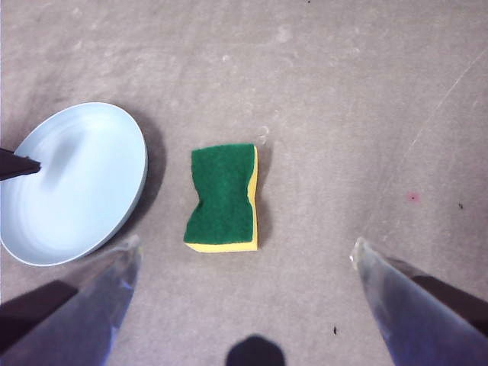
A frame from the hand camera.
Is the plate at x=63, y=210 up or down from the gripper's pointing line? Down
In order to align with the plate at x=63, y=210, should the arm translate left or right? Left
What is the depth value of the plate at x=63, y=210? About 40.5 cm
